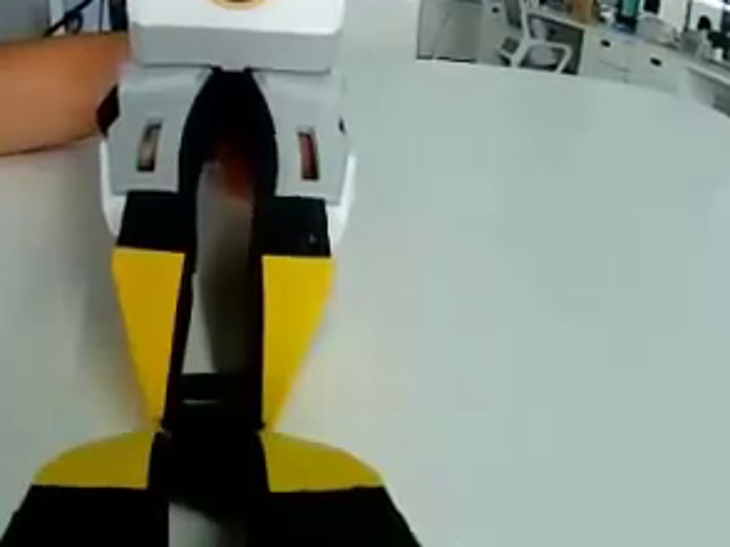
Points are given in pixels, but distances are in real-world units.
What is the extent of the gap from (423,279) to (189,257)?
11.0 cm

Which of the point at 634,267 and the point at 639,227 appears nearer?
the point at 634,267

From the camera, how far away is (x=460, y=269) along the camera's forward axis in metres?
0.24

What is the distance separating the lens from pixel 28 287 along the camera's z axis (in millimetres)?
175

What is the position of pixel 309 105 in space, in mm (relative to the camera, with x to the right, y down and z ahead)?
(-19, -61, 183)

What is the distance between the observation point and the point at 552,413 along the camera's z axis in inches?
6.55

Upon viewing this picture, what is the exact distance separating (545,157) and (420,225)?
18.4cm

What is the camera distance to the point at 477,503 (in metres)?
0.13

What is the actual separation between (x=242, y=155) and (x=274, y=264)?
75 mm

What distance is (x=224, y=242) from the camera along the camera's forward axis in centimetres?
22.4

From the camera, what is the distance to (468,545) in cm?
12.2

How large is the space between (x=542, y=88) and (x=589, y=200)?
40.4 centimetres

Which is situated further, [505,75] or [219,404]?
[505,75]

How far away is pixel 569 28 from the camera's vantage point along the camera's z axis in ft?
9.62

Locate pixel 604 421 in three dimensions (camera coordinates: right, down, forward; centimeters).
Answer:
(8.8, 5.3, 16.5)

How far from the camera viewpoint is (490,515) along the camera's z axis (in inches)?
5.14

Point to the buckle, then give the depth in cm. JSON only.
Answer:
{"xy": [207, 421], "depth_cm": 13.1}

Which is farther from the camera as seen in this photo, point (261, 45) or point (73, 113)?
point (73, 113)
